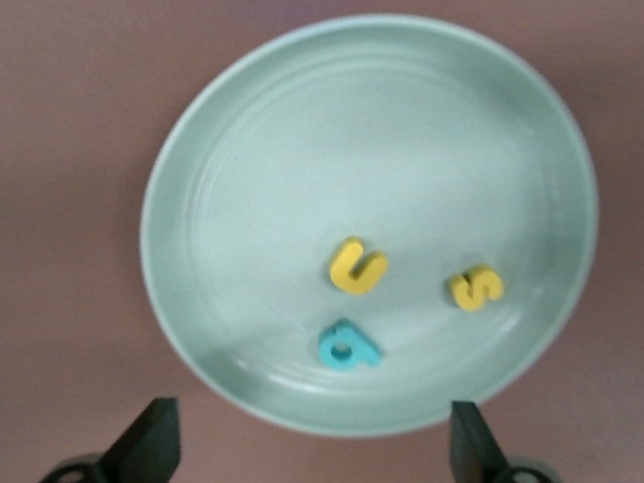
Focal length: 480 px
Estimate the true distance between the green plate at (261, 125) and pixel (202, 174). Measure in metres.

0.033 meters

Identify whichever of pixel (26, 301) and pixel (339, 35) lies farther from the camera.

Pixel (26, 301)

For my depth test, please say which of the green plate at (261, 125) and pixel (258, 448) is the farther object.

Pixel (258, 448)

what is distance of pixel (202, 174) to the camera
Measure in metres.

0.209 meters

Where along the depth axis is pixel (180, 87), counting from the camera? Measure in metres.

0.201 meters

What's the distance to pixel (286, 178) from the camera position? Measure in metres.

0.214 meters

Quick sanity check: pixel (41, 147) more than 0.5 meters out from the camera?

No

